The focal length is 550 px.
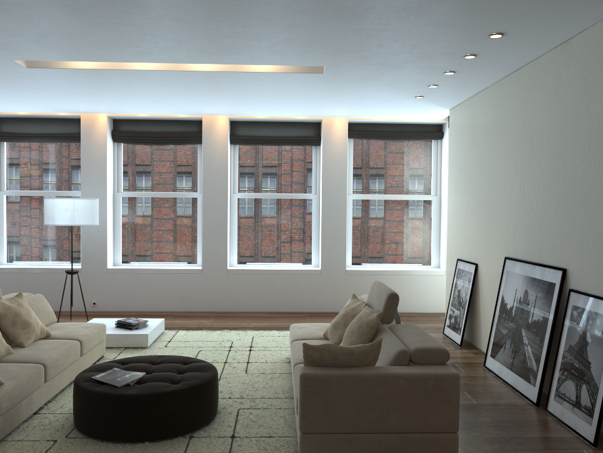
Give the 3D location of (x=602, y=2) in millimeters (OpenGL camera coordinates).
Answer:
(2015, 1498, -3739)

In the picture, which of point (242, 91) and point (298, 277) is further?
point (298, 277)

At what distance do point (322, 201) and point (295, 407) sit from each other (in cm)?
482

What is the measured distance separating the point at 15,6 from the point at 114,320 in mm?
4095

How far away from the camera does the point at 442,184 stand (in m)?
8.94

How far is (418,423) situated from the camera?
3.43 metres

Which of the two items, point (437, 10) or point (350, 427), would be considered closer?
point (350, 427)

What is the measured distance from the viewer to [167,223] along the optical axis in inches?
348

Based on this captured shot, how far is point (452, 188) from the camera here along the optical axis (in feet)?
24.6

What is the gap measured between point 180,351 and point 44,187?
14.3 feet

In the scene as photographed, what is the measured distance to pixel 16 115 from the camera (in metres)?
8.45

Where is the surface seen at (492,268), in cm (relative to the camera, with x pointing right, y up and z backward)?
(209, -46, -606)

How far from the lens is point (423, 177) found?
903cm

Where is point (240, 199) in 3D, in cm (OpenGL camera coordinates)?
(-98, 43, -888)

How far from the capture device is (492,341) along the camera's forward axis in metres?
5.63

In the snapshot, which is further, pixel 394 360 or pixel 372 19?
pixel 372 19

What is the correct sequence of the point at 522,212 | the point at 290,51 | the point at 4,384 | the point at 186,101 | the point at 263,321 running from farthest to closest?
the point at 263,321
the point at 186,101
the point at 522,212
the point at 290,51
the point at 4,384

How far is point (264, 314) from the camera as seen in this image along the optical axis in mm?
8461

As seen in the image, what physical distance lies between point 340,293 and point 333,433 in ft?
17.3

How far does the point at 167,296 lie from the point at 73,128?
3016mm

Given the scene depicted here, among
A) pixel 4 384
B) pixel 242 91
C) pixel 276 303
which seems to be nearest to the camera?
pixel 4 384

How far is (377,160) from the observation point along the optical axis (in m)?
8.99

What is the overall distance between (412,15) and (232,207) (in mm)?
5366
